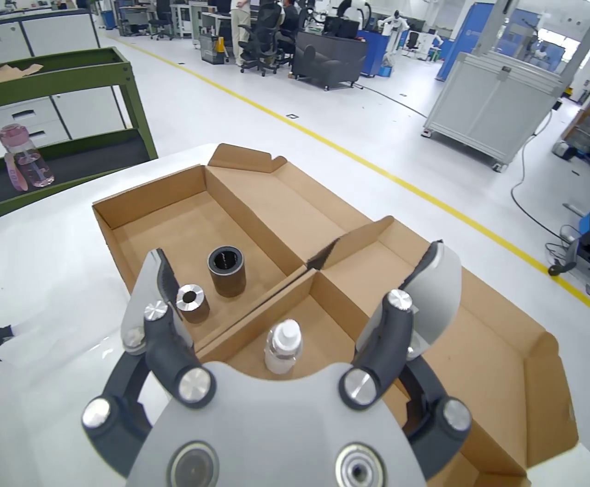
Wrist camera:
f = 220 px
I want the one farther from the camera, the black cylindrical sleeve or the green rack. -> green rack
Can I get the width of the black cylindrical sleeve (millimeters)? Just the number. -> 47
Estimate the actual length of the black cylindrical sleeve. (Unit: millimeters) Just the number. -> 81
